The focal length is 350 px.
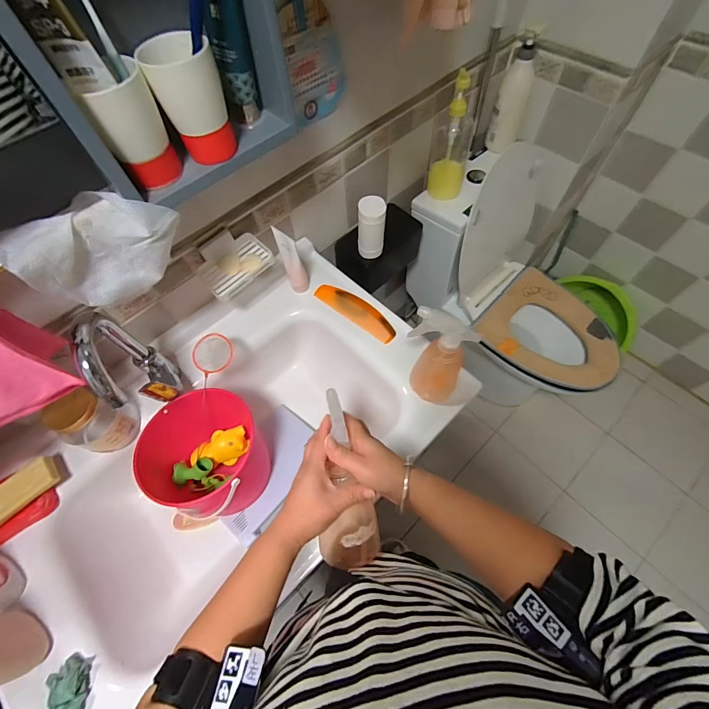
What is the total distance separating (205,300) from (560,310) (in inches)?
43.66

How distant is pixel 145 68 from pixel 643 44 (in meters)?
0.987

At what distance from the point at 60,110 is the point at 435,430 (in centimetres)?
59.2

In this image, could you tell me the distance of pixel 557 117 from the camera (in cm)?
94.1

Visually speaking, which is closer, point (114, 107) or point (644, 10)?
point (114, 107)

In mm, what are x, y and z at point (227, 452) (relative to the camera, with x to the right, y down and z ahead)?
(-240, 186, 658)

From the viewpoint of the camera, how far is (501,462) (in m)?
1.320

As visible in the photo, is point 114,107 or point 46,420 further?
point 46,420

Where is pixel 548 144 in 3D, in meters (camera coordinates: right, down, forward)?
(0.559, -0.603, 1.003)

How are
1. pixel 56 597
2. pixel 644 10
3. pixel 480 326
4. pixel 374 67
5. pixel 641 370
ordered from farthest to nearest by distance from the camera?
1. pixel 641 370
2. pixel 480 326
3. pixel 644 10
4. pixel 374 67
5. pixel 56 597

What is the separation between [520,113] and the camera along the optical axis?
95.3cm

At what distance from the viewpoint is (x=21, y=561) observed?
0.539 metres

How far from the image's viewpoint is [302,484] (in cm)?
39.6

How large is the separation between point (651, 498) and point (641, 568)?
0.239m

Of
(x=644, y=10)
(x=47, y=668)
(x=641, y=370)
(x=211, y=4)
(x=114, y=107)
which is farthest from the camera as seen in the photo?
(x=641, y=370)

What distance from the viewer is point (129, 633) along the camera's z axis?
20.81 inches

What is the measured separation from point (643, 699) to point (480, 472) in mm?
1160

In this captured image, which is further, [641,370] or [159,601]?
[641,370]

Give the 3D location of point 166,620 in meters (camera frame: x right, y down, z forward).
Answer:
(-0.297, 0.420, 0.550)

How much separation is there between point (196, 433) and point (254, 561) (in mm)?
361

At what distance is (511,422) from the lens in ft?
4.801

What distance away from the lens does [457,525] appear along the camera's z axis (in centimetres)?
35.1

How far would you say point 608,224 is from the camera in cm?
128.2
